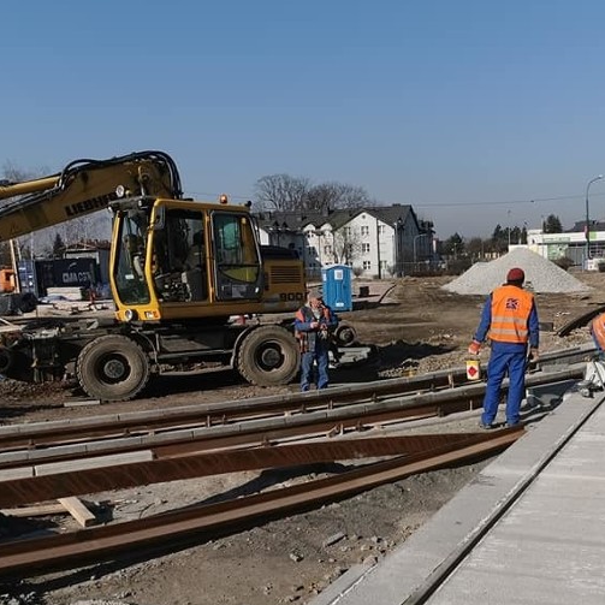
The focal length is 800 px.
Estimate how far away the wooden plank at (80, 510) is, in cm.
669.5
